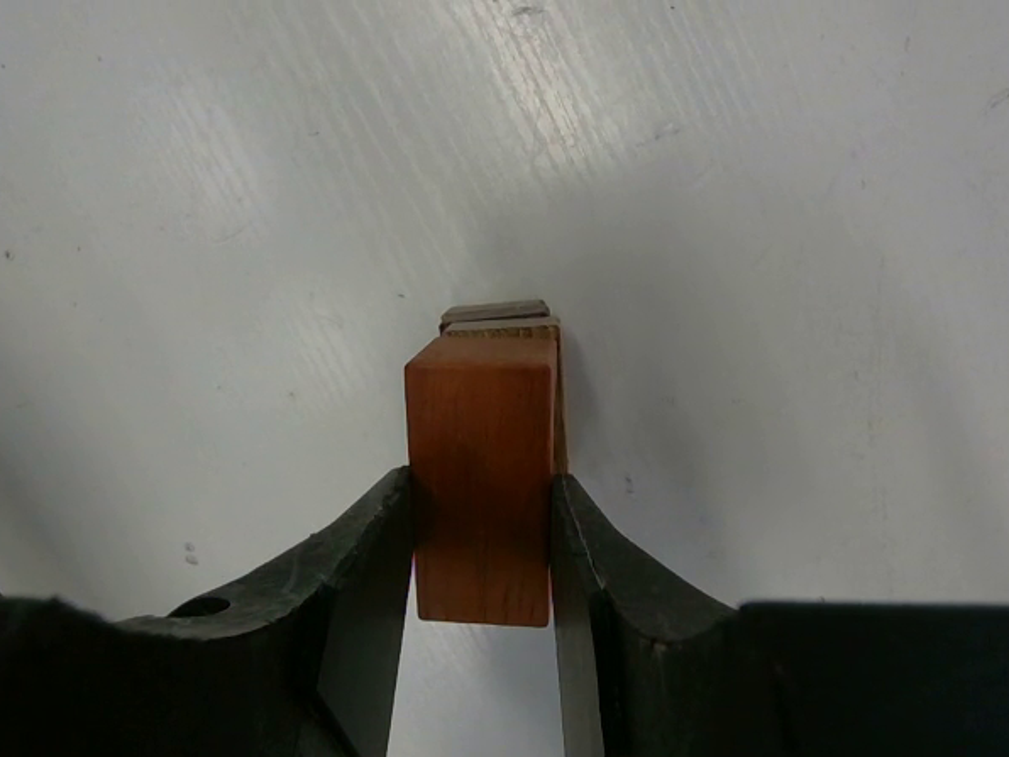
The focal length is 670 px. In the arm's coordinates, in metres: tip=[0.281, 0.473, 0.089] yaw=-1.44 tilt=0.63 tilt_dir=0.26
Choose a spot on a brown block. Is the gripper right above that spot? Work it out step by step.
Brown block: pixel (479, 393)
Spot straight below the gripper: (481, 486)
Error right in the picture ≈ 0.001 m
Error up in the picture ≈ 0.024 m
Picture right, in the arm's axes = (cos(yaw), sin(yaw)) = (cos(-1.44), sin(-1.44)) = (0.130, -0.991)
Picture up, in the arm's axes = (-sin(yaw), cos(yaw)) = (0.991, 0.130)
Move = error right × picture right + error up × picture up = 0.001 × (0.130, -0.991) + 0.024 × (0.991, 0.130) = (0.024, 0.002) m
Target = tip + move = (0.281, 0.473) + (0.024, 0.002) = (0.305, 0.475) m
Distance to move = √(0.024² + 0.002²) = 0.024 m
Lined up (within 0.02 m)? 0.024 ≥ 0.02, so no
